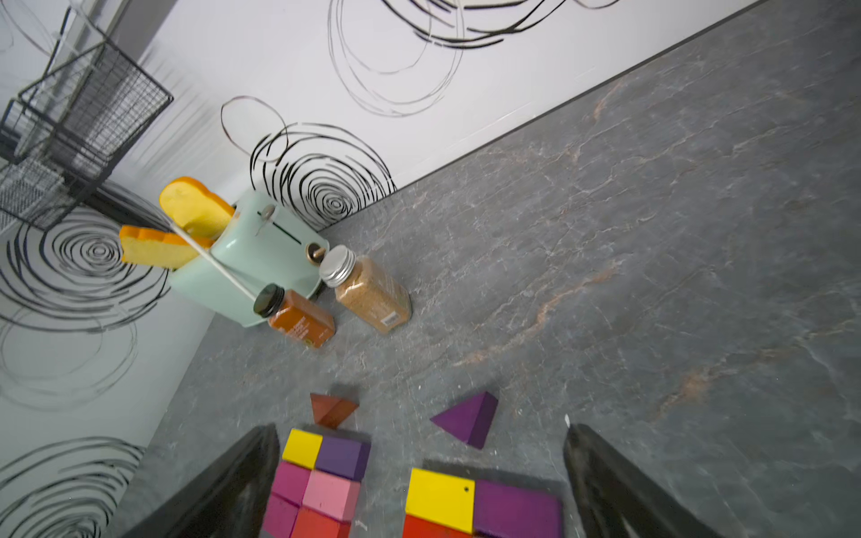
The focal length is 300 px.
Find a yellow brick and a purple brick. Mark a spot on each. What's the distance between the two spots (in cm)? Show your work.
Yellow brick: at (441, 497), depth ≈ 24.0 cm
Purple brick: at (515, 512), depth ≈ 20.9 cm
Offset across the image ≈ 5.2 cm
Depth offset = 24.0 - 20.9 = 3.1 cm
Distance = √(offset across the image² + depth offset²) = √(5.2² + 3.1²) = 6.1 cm
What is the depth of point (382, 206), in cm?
56.7
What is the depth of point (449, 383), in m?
0.303
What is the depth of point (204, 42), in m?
0.457
